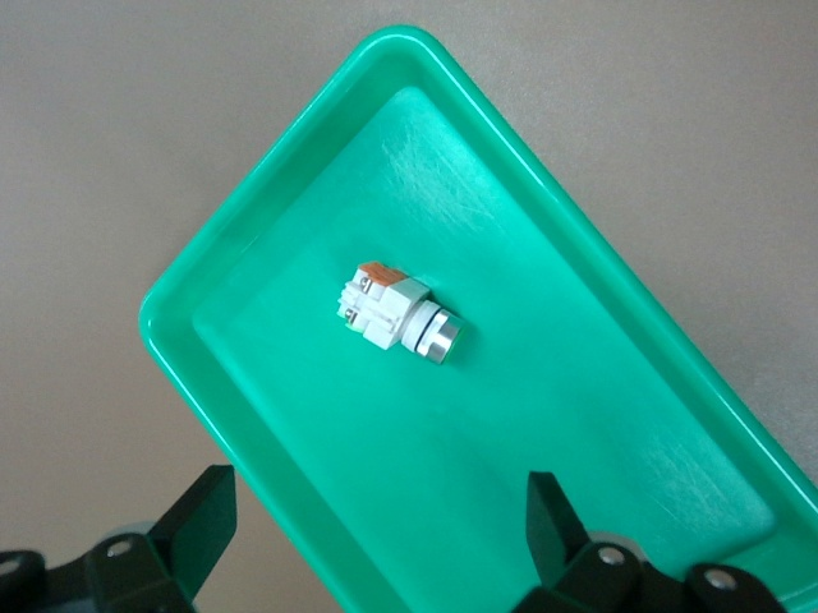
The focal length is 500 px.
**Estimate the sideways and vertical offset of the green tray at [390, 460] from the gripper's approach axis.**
left 0.4cm; down 4.0cm

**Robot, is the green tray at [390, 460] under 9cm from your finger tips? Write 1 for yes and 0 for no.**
0

